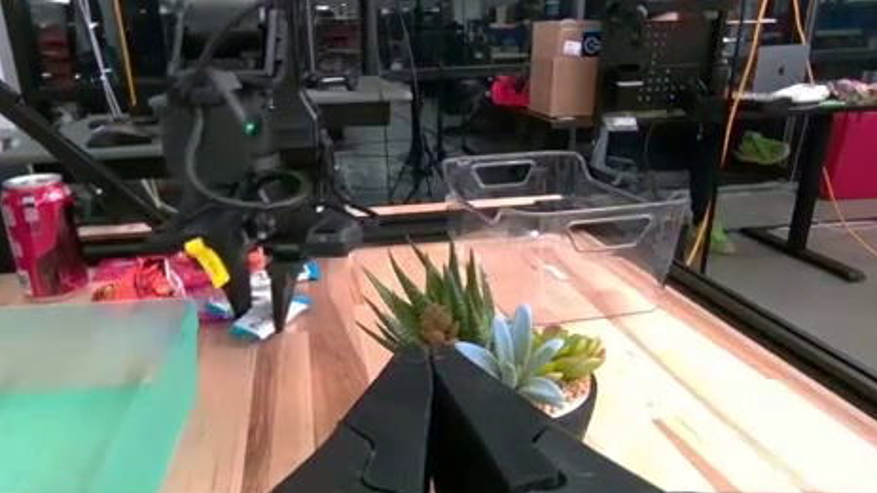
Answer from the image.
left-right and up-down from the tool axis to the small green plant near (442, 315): 3 cm to the right and 9 cm down
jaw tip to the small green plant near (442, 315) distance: 23 cm
